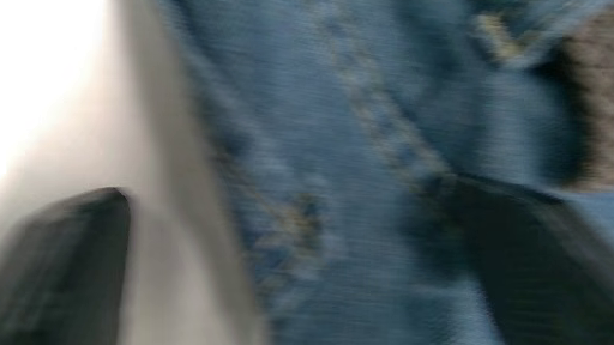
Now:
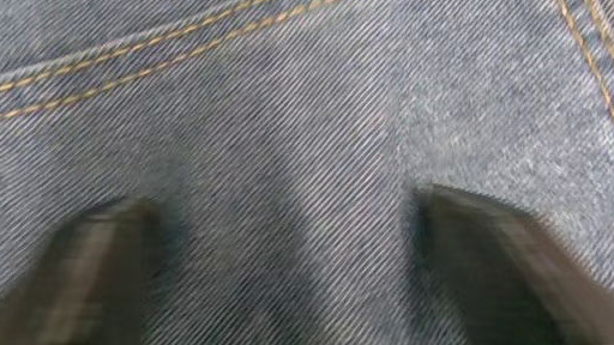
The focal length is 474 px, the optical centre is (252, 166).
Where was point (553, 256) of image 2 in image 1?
on the gripper
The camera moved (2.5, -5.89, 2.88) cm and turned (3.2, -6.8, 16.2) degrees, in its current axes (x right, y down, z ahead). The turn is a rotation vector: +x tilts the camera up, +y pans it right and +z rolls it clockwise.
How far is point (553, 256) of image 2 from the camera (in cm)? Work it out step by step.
In image 1: it moves with the camera, so can't triangulate
Depth ≈ 6.7 cm
